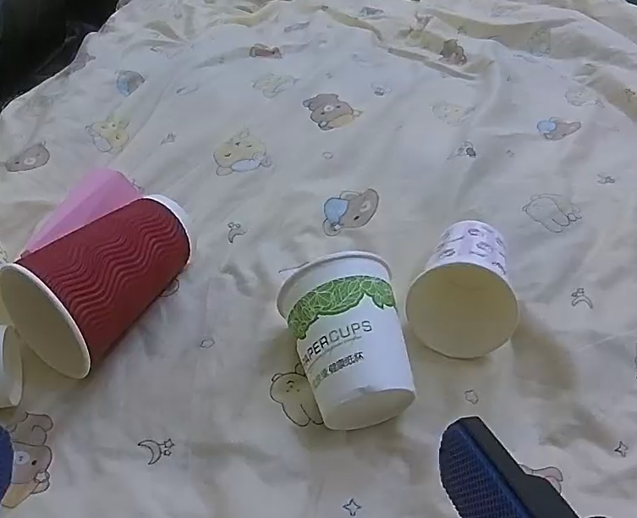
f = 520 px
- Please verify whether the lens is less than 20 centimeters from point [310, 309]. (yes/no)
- no
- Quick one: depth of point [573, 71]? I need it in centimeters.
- 63.7 centimeters
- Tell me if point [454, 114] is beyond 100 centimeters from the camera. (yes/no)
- no
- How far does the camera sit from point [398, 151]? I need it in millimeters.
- 489 millimeters
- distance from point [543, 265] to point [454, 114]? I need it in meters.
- 0.227 meters
